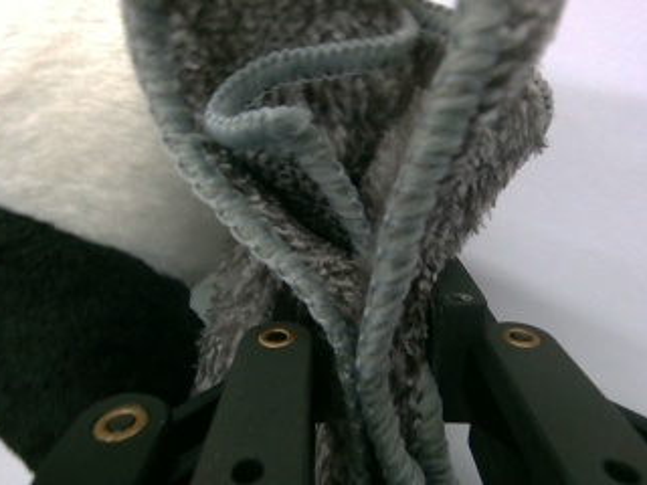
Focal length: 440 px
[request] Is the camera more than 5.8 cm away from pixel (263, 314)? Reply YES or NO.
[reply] YES.
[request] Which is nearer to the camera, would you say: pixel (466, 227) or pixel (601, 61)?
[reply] pixel (466, 227)
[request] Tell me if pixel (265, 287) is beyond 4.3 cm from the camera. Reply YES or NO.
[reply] YES.
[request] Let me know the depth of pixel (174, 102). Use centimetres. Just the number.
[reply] 7.7
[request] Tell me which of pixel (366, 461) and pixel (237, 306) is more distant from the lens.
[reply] pixel (237, 306)
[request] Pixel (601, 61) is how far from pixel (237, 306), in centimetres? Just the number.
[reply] 18.1
